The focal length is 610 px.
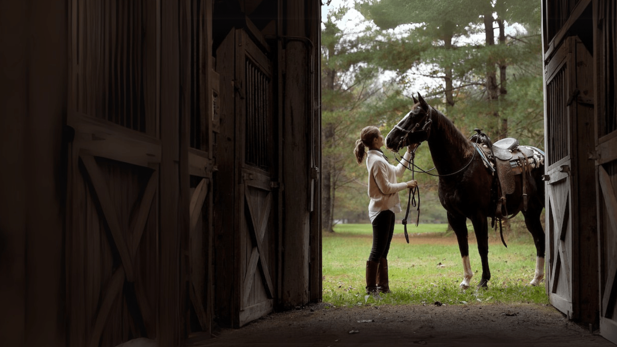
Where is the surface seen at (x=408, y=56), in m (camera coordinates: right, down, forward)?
(2.86, -3.36, 17.43)

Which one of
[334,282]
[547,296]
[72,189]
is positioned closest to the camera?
[72,189]

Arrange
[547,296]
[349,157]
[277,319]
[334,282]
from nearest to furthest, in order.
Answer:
[277,319]
[547,296]
[334,282]
[349,157]

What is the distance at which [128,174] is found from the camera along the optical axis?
354 centimetres

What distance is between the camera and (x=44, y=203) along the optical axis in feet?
9.10

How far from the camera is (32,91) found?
2772 mm

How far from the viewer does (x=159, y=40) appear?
3.87 meters

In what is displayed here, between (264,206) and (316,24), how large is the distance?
2375mm

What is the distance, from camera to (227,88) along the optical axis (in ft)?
17.1

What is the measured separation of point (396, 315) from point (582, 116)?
246 cm

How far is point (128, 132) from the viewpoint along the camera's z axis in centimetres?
345

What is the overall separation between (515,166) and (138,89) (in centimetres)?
609

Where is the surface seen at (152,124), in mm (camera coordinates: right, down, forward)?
(-973, -303, 3816)

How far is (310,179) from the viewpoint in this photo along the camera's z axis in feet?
21.7

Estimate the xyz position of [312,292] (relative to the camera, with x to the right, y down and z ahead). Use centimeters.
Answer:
(4, 133, 679)

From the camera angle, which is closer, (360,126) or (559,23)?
(559,23)

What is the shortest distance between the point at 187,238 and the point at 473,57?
12.9 m

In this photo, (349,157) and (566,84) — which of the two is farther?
(349,157)

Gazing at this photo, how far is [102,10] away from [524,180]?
6.72 metres

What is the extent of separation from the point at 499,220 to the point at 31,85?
6892 mm

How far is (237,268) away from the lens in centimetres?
509

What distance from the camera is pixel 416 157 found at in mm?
16714
